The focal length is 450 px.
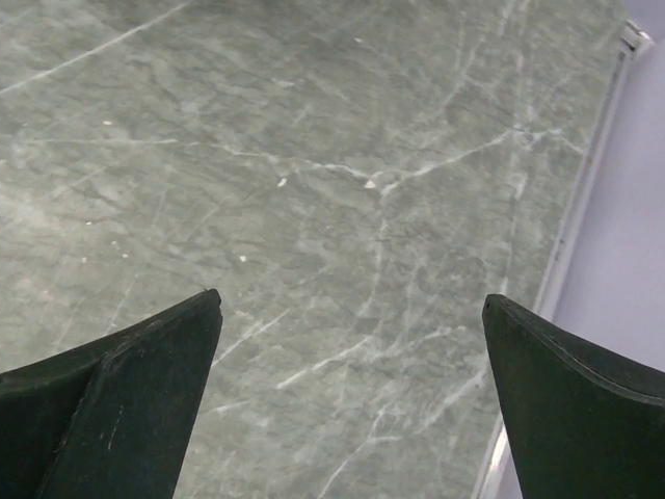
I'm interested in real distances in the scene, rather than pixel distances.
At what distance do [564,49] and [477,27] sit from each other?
0.116m

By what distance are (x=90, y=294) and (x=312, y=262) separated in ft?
0.503

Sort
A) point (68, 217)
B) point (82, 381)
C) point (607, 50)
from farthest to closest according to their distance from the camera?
point (607, 50) → point (68, 217) → point (82, 381)

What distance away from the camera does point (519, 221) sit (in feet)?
1.393

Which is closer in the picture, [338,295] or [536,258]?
[338,295]

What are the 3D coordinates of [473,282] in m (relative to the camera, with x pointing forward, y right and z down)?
(0.399, 0.127, 0.030)

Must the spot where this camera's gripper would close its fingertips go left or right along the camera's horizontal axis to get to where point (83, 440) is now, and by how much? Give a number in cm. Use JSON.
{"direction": "left", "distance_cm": 5.0}

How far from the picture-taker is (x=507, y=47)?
454 millimetres

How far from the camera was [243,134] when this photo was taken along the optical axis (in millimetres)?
358

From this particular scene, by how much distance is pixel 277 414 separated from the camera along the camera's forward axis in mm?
334

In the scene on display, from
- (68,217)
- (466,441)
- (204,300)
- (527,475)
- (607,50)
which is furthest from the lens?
(607,50)

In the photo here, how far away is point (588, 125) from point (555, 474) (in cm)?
48.6

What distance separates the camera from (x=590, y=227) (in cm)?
46.4

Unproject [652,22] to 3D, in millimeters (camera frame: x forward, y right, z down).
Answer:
(523, 395, -281)

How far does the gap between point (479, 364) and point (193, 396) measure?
1.027 feet

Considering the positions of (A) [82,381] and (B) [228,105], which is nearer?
(A) [82,381]

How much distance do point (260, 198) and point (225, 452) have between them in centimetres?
18.5

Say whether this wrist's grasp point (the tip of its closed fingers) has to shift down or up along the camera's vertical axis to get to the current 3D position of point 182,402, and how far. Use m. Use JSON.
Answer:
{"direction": "down", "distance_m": 0.023}

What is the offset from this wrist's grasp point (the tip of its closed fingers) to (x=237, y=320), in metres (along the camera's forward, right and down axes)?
(0.186, -0.075, 0.034)

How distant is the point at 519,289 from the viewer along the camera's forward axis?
413 mm

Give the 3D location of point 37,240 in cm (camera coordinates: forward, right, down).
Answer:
(30.7, -19.1, -0.6)

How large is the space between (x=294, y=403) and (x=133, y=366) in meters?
0.256

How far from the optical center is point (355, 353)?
35.8 cm

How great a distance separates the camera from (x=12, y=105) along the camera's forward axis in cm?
31.5

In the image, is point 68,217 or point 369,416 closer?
point 68,217

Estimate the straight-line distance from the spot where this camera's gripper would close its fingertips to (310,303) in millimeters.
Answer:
206

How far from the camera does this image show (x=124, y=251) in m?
0.321
